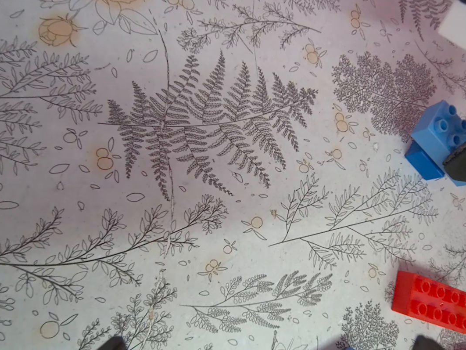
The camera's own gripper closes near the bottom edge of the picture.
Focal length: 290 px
As viewed from the wrist camera, by how much is the long blue lego brick above or below the gripper's line?
0.019 m up
How far to the left or right of where the gripper is pointing is the long blue lego brick?
0.130 m to the right
